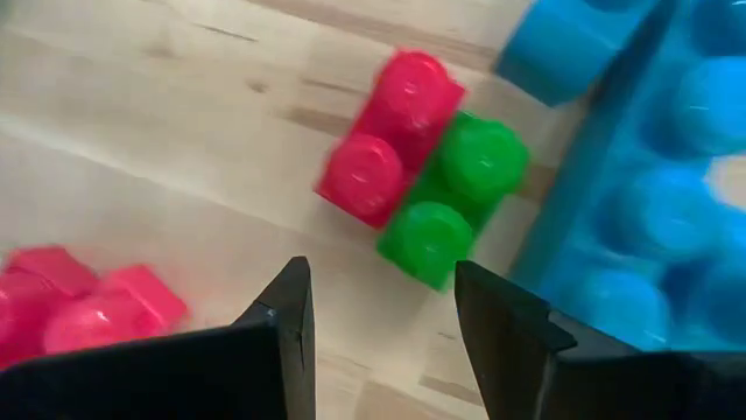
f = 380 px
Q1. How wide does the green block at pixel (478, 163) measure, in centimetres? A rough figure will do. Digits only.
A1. 3

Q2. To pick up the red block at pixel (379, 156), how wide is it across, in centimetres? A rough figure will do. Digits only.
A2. 3

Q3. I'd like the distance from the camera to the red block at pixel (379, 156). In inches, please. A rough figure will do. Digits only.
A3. 5

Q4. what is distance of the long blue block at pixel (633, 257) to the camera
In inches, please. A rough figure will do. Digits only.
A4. 5

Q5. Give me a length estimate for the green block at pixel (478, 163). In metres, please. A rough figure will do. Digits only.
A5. 0.06

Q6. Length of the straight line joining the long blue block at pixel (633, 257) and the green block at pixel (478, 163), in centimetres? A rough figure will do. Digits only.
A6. 6

